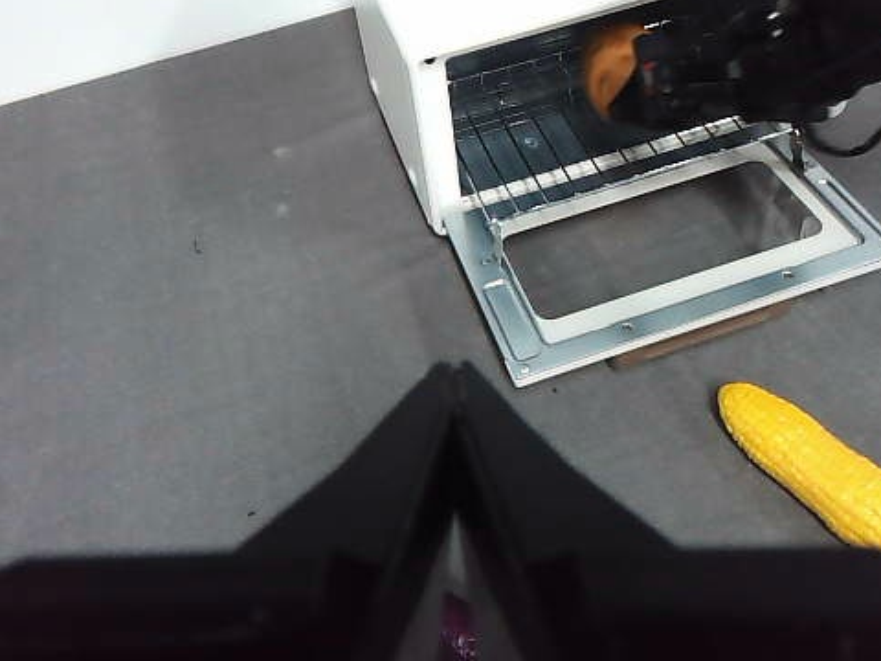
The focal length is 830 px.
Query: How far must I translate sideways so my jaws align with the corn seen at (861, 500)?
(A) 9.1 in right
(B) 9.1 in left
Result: A
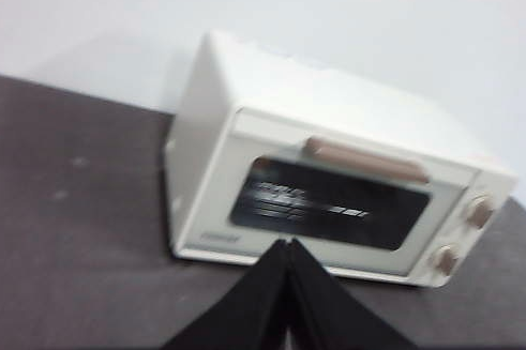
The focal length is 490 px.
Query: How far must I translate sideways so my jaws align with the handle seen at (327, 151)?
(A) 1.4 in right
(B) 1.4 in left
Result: A
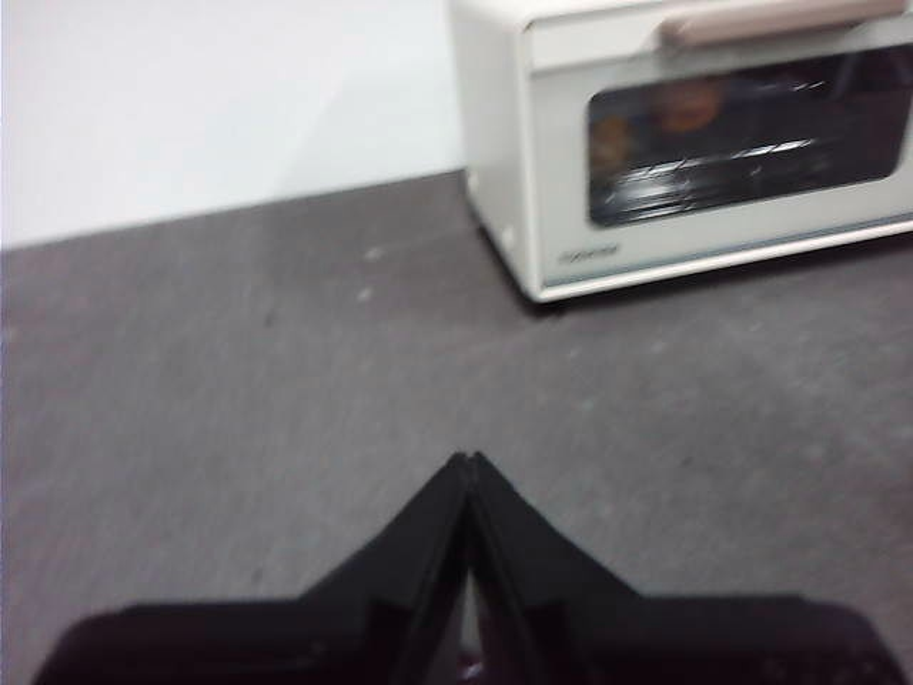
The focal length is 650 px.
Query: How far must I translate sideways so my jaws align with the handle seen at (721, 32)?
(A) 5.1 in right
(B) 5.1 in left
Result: A
